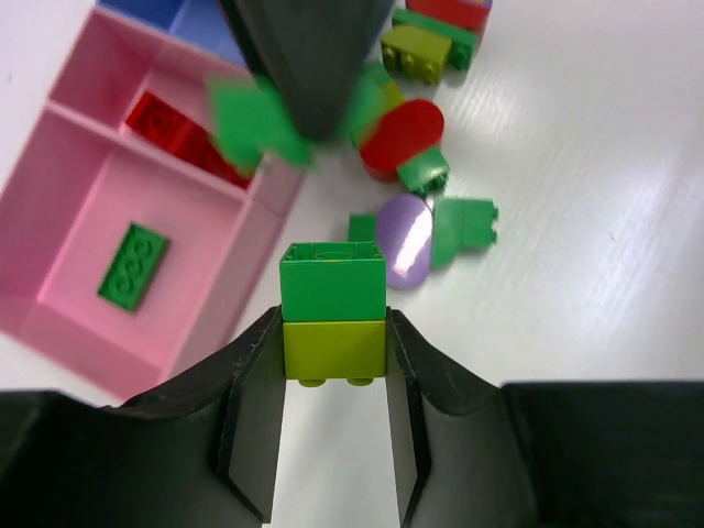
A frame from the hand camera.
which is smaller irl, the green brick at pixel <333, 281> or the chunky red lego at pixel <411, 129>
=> green brick
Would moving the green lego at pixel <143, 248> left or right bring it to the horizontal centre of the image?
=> right
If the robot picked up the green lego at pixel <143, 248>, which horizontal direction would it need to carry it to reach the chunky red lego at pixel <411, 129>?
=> right
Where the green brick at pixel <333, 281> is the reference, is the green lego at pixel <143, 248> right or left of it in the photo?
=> left
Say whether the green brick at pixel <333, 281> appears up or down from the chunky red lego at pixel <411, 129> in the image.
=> down
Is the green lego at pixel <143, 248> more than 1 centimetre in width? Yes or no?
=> Yes.
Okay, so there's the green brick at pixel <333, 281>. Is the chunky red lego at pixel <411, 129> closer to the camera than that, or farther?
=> farther
